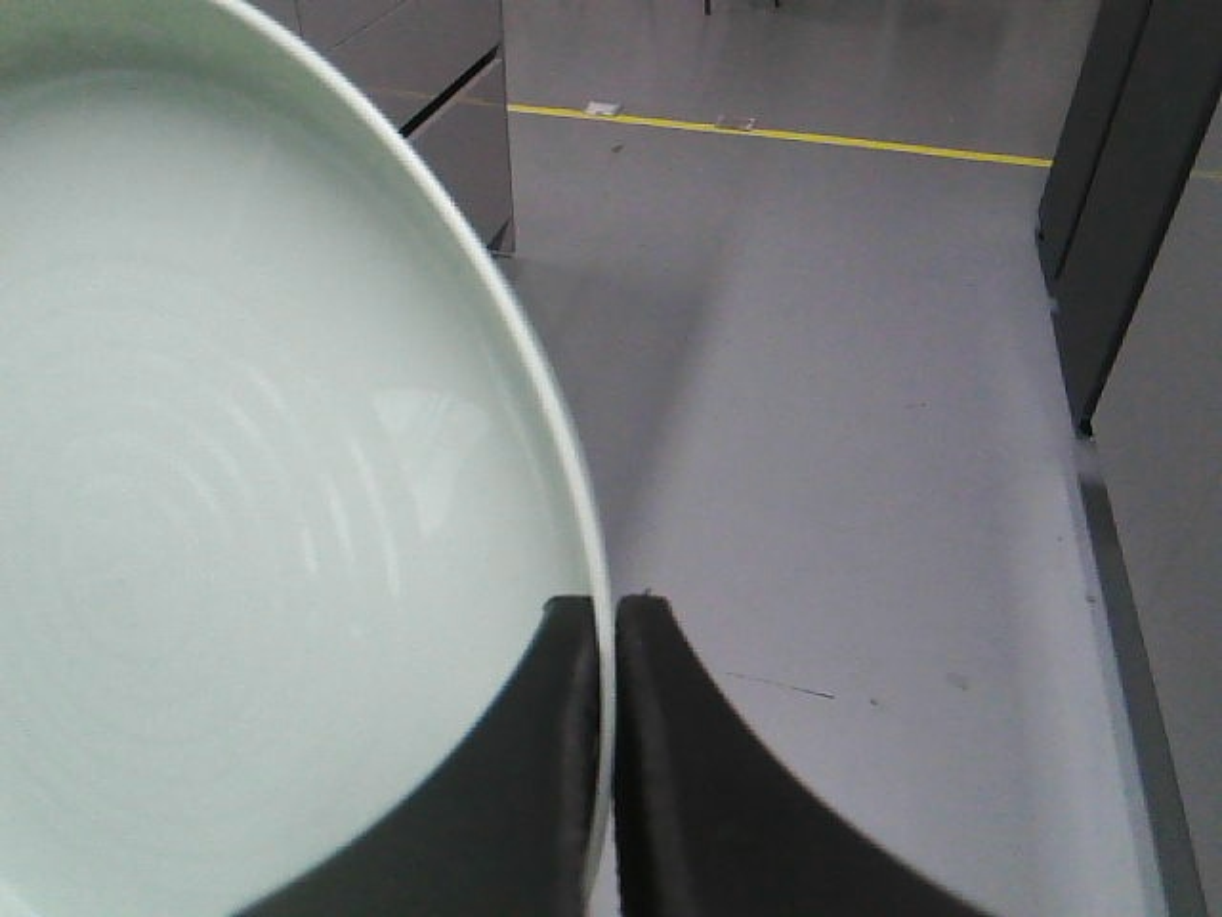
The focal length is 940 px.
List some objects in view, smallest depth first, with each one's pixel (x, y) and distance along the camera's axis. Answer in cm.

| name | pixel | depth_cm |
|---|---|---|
| dark gray panel | [1161, 119] | 158.6 |
| dark gray panel | [419, 48] | 164.2 |
| gray metal cabinet | [434, 67] | 171.7 |
| dark gray panel | [464, 142] | 191.9 |
| dark gray panel | [1053, 193] | 230.8 |

